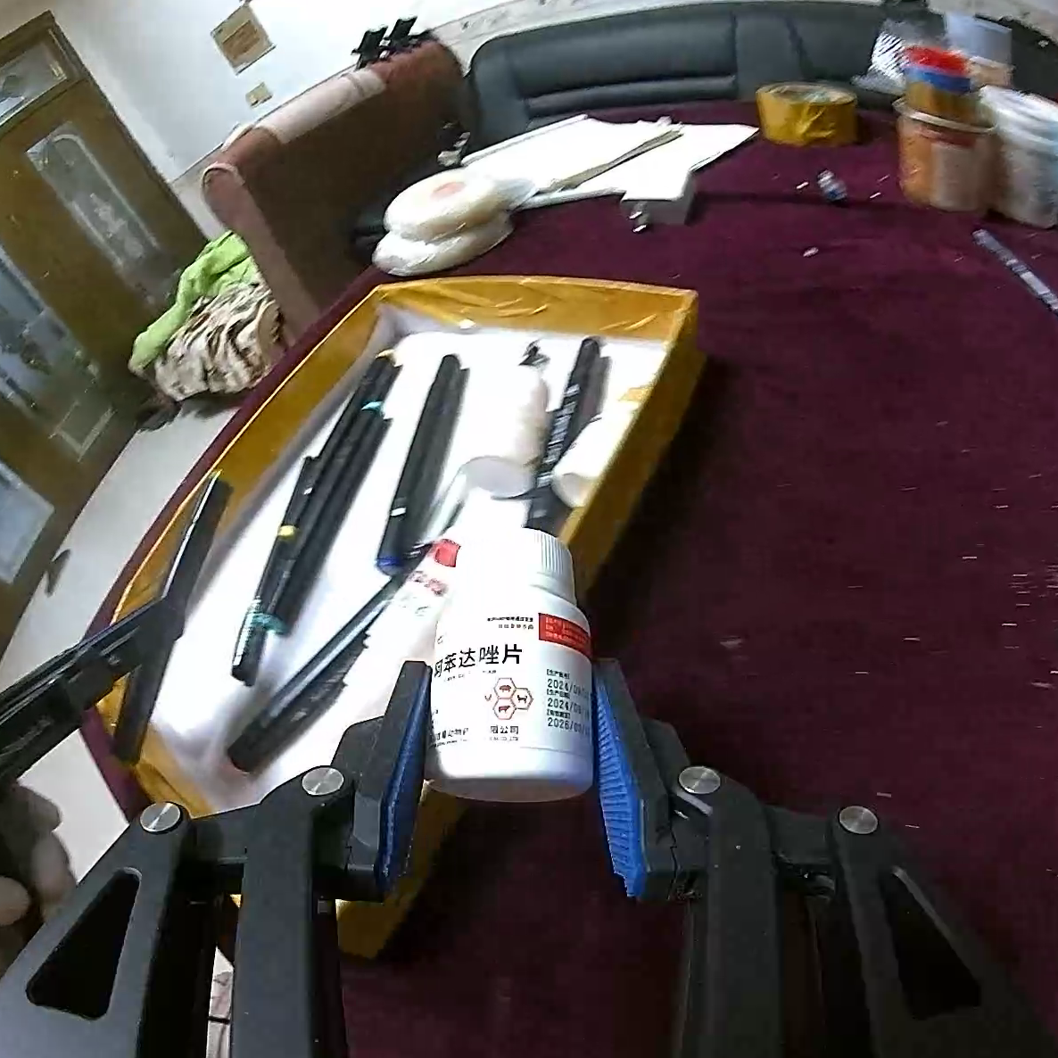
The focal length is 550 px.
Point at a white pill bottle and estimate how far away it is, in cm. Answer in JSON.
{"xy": [514, 675], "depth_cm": 10.1}
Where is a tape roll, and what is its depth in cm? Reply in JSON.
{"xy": [805, 114], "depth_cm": 34.2}
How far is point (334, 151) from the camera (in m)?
1.11
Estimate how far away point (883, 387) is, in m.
0.21
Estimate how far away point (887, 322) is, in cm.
22.9
